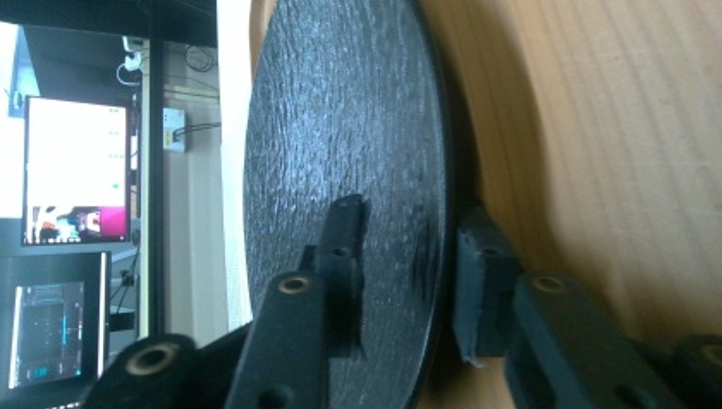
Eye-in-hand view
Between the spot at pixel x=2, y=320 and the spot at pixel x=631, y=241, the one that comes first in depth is the spot at pixel x=631, y=241.
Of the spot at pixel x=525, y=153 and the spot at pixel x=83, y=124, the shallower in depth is the spot at pixel x=525, y=153.
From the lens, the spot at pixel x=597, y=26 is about 76 mm away.
